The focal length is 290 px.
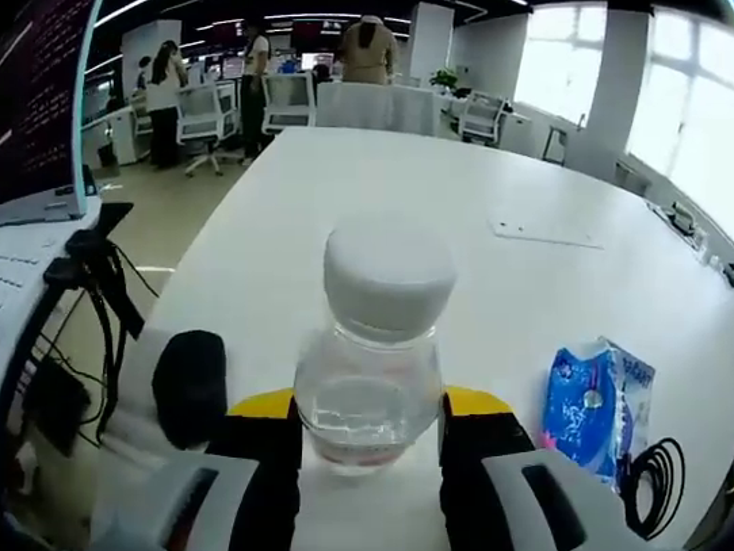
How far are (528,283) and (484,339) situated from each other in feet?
0.428

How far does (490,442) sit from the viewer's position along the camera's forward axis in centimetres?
6.5

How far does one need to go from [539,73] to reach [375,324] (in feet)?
15.310

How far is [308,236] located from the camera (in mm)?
365

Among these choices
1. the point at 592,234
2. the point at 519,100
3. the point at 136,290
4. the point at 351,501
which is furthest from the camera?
the point at 519,100

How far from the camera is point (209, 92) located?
1.867m

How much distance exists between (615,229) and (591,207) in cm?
10.4

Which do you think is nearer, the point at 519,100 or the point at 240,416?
the point at 240,416

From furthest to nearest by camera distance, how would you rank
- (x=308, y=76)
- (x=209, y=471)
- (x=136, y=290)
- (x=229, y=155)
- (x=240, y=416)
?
(x=229, y=155), (x=308, y=76), (x=136, y=290), (x=240, y=416), (x=209, y=471)

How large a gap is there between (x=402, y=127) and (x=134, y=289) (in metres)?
1.582

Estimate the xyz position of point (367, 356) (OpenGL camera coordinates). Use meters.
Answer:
(0.000, -0.022, -0.076)

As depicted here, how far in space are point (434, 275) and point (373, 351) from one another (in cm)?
2.7

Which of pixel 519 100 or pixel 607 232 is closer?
pixel 607 232

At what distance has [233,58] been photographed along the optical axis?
2.329 metres

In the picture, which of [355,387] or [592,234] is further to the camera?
[592,234]

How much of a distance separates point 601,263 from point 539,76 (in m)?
4.229

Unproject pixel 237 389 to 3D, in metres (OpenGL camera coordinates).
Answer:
(-0.104, -0.092, -0.201)

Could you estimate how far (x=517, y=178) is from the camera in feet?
2.176

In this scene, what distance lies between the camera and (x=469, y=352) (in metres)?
0.250

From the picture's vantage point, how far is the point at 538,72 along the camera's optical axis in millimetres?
2798

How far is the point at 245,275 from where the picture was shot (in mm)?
300

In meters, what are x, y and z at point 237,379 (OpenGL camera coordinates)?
(-0.106, -0.086, -0.208)

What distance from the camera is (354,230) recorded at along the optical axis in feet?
0.224
